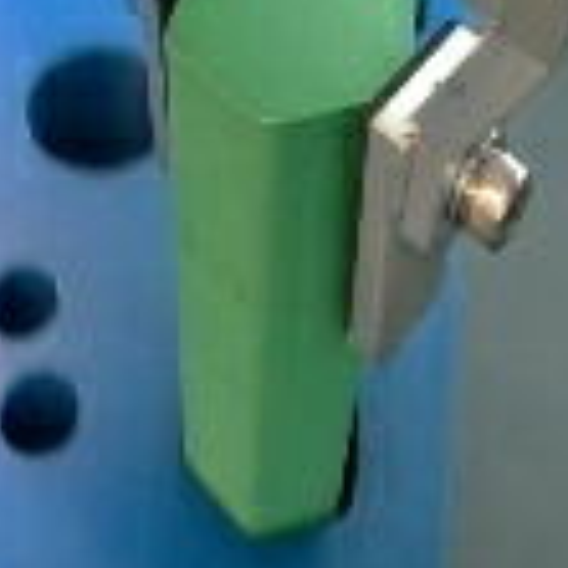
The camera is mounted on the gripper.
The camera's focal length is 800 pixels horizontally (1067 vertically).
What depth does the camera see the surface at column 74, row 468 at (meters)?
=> 0.17 m
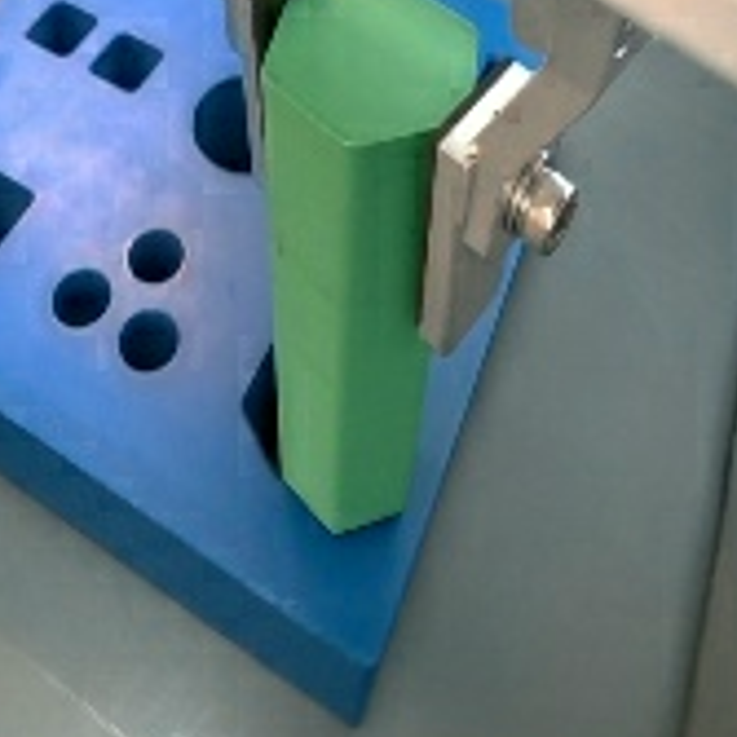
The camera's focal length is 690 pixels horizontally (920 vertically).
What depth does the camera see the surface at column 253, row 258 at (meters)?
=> 0.23 m
